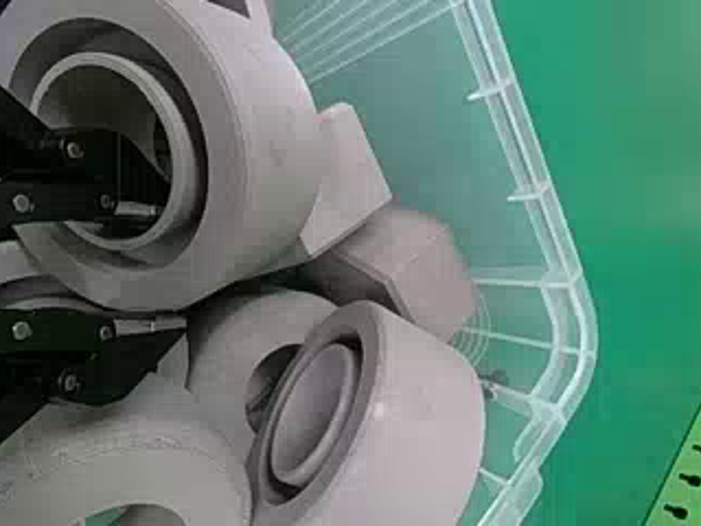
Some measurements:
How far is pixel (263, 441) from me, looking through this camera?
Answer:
20.3 cm
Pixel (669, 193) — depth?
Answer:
58.0 cm
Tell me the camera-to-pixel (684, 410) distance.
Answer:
61.8 cm
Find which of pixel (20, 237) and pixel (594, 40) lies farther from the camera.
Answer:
pixel (594, 40)
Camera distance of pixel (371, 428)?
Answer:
14.8 cm
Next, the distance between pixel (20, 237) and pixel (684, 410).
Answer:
75.8 cm
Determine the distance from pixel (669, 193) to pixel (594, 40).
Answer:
23.4 cm
